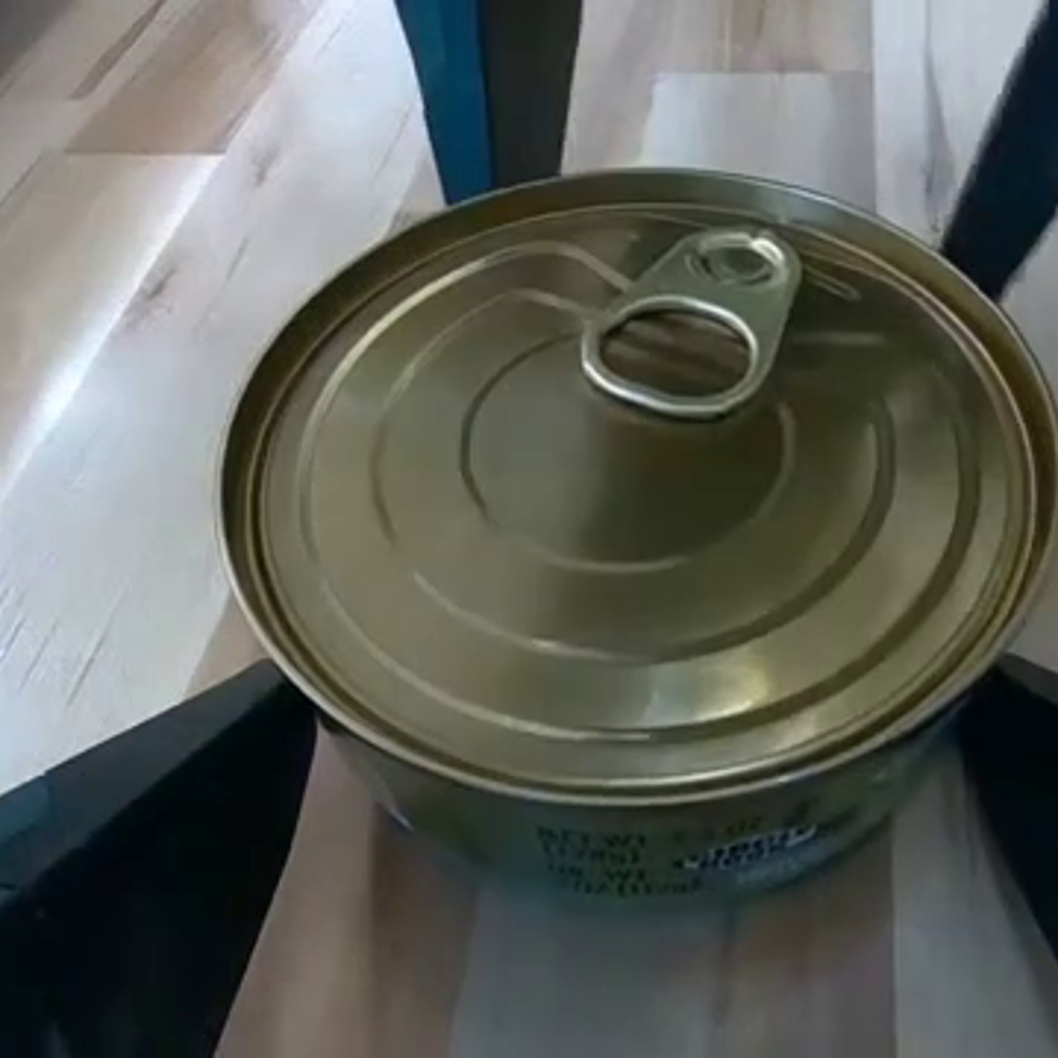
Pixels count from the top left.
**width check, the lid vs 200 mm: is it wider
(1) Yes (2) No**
2

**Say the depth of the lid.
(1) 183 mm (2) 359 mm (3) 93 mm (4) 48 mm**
3

